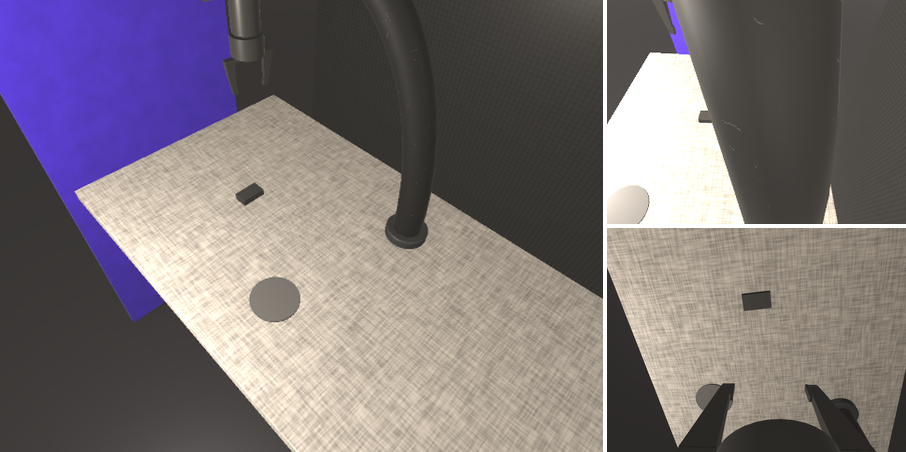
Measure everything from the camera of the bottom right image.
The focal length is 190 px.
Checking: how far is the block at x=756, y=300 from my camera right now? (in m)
~0.38 m
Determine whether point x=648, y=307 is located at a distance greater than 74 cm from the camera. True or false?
False
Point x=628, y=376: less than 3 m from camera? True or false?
True
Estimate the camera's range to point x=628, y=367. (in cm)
~158 cm
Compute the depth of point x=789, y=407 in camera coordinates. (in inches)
~20 in
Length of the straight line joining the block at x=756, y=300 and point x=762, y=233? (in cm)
~12 cm
